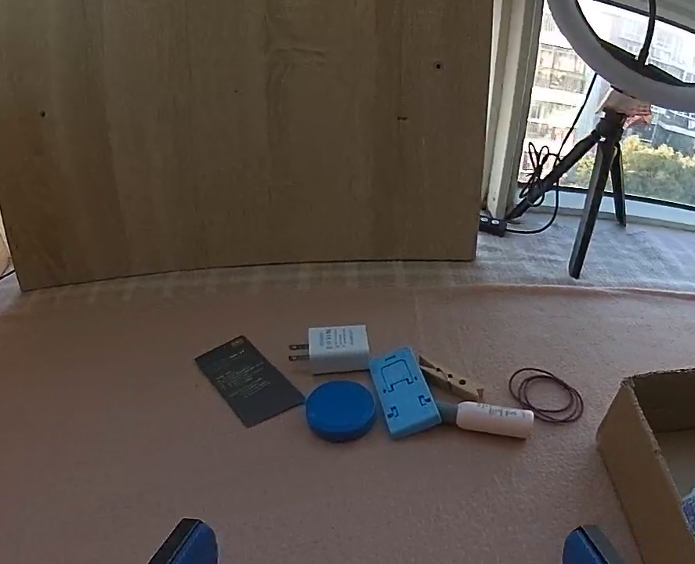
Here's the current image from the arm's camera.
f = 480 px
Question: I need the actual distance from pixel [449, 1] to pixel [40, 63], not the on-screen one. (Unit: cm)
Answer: 42.1 centimeters

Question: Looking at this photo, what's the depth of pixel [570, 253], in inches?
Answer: 21.0 inches

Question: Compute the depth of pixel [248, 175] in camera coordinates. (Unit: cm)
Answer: 47.6 centimeters

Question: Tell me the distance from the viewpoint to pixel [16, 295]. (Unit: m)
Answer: 0.512 meters

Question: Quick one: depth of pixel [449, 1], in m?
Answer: 0.402 meters

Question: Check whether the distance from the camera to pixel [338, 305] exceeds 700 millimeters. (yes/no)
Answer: No

